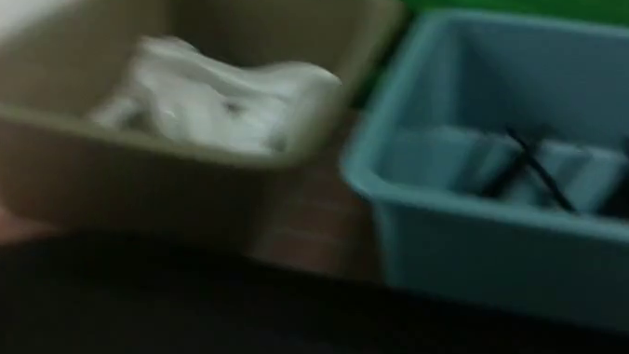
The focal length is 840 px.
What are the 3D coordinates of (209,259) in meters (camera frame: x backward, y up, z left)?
(-0.496, -0.049, 0.062)

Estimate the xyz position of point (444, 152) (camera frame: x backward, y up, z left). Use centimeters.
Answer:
(-66.7, 1.9, -10.3)

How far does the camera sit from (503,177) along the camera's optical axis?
0.627 metres

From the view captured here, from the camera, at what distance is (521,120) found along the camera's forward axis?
2.233 feet

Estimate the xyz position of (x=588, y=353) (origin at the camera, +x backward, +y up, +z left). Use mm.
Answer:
(-447, -95, -148)

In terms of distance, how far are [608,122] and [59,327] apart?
1.445 ft

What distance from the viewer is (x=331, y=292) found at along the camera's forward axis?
474 mm

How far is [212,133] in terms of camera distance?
611 mm

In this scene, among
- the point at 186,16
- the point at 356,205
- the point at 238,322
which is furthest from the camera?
the point at 186,16

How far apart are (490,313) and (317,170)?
0.205 meters

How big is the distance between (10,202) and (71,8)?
0.149m

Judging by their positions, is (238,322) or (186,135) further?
(186,135)

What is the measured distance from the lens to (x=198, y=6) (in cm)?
72.0

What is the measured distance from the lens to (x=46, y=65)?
577 millimetres

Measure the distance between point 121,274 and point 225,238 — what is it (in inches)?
2.48

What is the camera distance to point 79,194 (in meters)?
0.501

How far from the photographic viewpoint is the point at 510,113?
0.679 metres

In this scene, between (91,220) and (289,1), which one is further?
(289,1)

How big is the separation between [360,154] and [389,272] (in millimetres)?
68

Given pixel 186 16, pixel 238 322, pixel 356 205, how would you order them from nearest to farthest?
pixel 238 322, pixel 356 205, pixel 186 16

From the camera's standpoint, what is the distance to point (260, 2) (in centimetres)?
70.2

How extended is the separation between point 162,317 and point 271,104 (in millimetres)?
247
